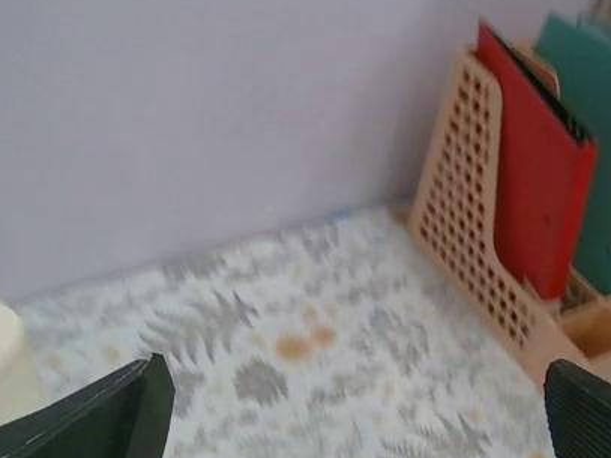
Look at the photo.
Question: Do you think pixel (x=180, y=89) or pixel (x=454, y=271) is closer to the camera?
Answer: pixel (x=180, y=89)

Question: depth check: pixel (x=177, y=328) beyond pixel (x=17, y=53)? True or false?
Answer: true

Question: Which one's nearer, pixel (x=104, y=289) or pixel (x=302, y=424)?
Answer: pixel (x=302, y=424)

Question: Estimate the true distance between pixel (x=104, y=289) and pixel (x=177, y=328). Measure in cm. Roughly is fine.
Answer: 11

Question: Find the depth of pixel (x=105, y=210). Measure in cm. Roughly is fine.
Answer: 73

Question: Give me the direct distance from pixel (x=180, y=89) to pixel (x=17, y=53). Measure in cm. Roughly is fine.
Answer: 15

